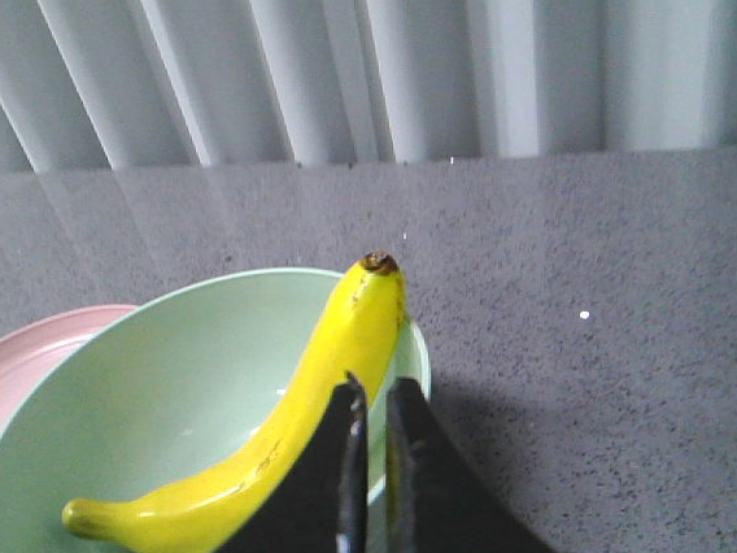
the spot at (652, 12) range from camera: 55.1 cm
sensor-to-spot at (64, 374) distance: 32.6 cm
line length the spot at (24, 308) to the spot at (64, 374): 30.1 cm
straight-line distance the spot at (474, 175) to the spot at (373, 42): 17.1 cm
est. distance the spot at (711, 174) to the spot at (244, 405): 43.6 cm
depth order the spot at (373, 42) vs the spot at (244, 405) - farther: the spot at (373, 42)
